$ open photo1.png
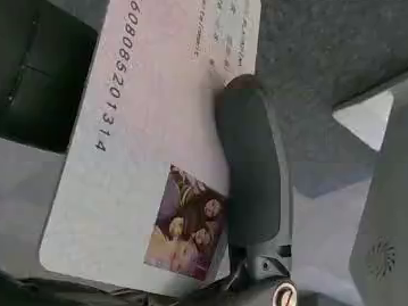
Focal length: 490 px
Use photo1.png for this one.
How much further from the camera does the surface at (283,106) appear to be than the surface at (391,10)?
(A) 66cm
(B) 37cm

(B)

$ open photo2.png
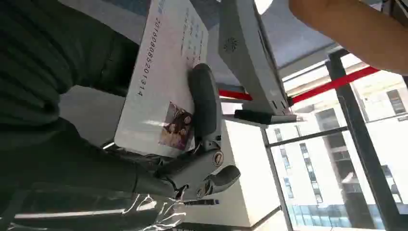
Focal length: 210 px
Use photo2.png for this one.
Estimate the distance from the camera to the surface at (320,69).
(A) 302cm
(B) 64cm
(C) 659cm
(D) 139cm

(A)

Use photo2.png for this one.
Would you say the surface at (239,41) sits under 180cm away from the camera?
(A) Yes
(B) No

(A)

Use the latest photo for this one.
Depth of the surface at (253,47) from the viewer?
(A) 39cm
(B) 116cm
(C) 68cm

(B)

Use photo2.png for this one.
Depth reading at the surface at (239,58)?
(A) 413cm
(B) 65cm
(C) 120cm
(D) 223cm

(C)

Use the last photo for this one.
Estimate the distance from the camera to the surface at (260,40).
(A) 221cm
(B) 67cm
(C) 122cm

(C)

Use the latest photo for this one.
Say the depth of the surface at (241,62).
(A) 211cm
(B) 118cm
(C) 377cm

(B)

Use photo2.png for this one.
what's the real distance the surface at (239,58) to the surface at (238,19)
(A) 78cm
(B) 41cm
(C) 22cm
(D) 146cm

(C)

